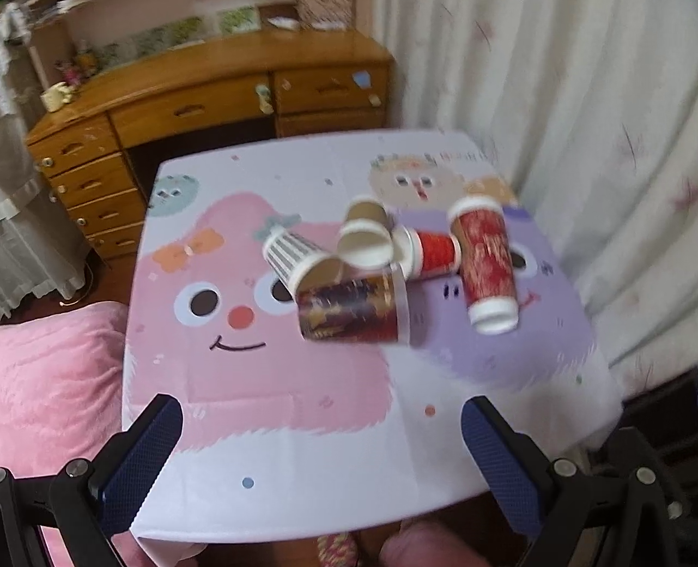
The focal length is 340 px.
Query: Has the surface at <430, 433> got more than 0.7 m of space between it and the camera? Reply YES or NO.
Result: NO
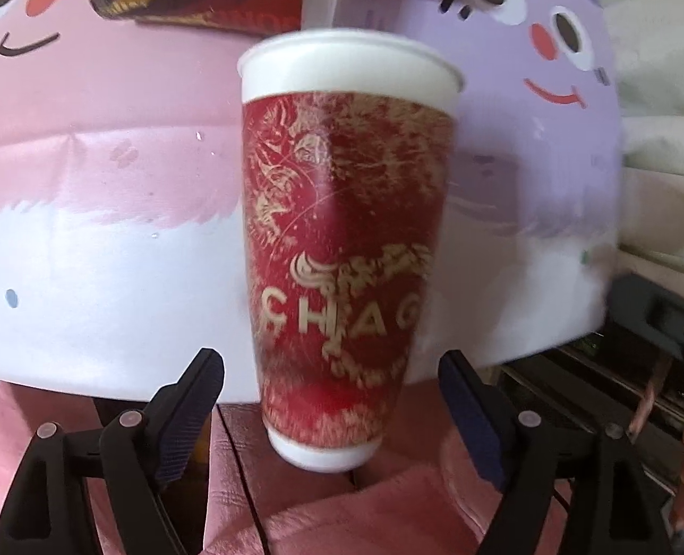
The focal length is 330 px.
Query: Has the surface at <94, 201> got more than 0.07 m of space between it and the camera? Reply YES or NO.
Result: YES
